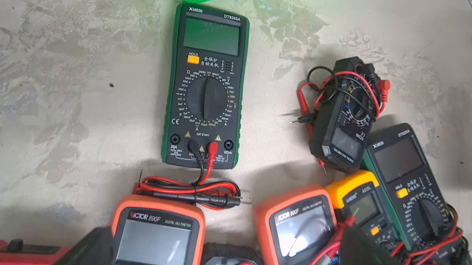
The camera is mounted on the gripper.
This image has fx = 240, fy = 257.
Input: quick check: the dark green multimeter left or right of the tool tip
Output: left
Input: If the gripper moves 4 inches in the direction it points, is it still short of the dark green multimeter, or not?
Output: yes
